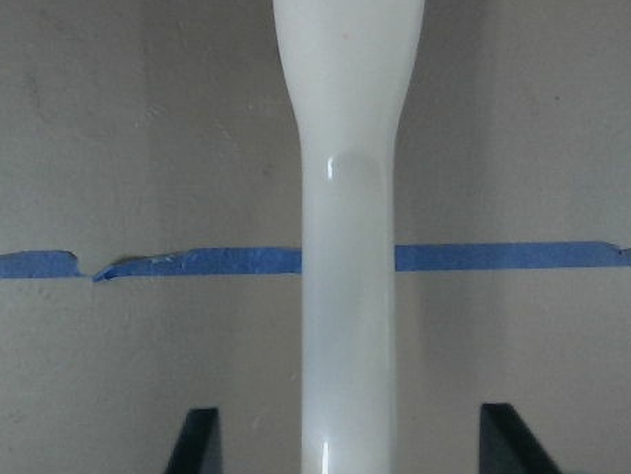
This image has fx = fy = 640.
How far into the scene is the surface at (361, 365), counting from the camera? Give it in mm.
163 mm.
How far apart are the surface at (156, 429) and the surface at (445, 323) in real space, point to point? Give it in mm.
114 mm.
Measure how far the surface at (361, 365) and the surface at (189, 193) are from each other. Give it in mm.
88 mm.
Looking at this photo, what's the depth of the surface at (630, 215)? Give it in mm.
230 mm.
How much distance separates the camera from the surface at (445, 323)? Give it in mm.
237 mm.
